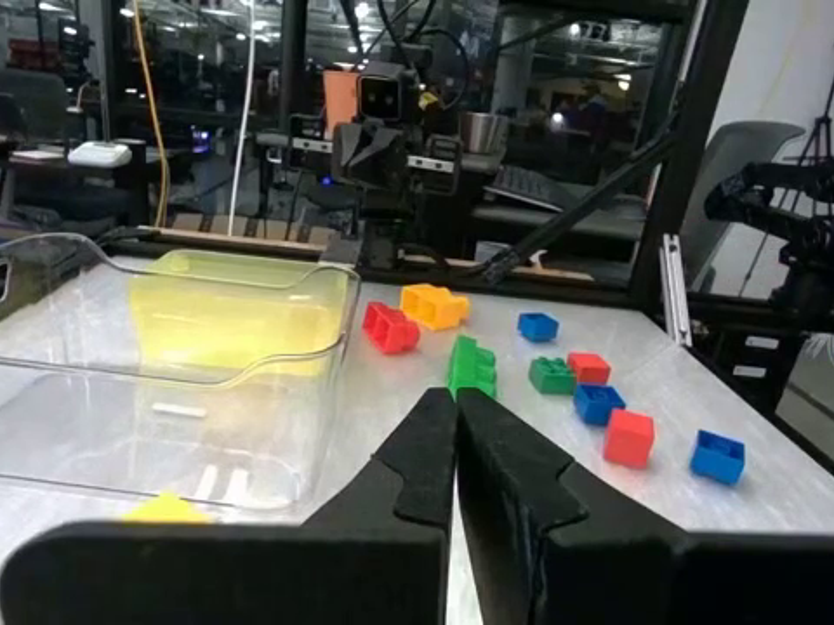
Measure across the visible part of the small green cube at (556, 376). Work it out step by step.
True size ≈ 4.0 cm
Endpoints: (528, 374), (573, 378)
Apparent size = √((573 - 528)² + (378 - 374)²) = 45 px
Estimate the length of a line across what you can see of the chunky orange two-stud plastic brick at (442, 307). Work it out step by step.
True size ≈ 8.0 cm
Endpoints: (400, 307), (468, 307)
Apparent size = 468 - 400 = 68 px
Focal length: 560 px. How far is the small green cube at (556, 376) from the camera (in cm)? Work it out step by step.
Distance from the camera = focal length × true size / apparent size = 560 × 4.0 / 45 = 49.8 cm
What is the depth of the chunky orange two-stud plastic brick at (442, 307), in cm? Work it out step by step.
Distance from the camera = focal length × true size / apparent size = 560 × 8.0 / 68 = 65.9 cm
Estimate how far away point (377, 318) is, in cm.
57.5
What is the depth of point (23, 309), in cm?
42.4
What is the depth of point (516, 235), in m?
1.076
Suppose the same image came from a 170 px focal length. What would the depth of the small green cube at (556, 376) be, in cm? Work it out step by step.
Distance from the camera = focal length × true size / apparent size = 170 × 4.0 / 45 = 15.1 cm
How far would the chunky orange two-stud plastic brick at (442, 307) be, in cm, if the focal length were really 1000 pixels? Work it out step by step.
Distance from the camera = focal length × true size / apparent size = 1000 × 8.0 / 68 = 117.6 cm
